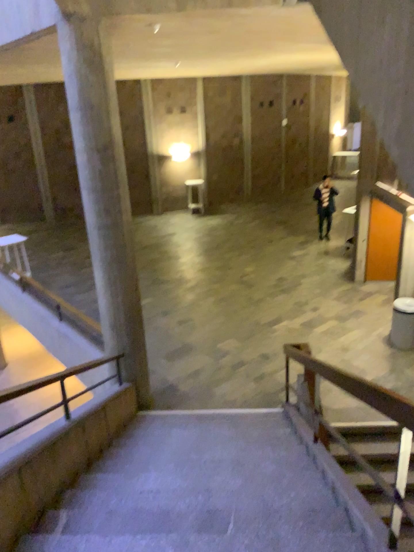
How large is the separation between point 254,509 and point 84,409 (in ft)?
5.44

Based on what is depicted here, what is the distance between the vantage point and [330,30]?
12.8ft

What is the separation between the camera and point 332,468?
3.33m

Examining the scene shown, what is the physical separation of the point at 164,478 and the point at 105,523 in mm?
757

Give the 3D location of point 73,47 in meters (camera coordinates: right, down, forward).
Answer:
(-1.34, -2.24, 4.62)

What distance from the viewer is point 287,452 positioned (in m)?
3.92

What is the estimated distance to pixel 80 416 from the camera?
366 centimetres

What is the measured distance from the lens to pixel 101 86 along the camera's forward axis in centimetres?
492

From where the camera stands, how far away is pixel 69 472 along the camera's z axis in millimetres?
3393

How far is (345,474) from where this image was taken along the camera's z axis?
3.05m

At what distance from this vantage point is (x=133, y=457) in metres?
3.86

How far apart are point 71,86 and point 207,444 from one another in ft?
12.4

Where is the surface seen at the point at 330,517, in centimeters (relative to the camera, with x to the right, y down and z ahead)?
(72, 144, 267)

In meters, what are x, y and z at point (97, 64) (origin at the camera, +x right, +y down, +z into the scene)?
(-1.15, -2.16, 4.82)

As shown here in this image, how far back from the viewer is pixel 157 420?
16.3 ft

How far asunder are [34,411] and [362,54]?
10.6ft

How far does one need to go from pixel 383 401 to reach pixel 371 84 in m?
1.92
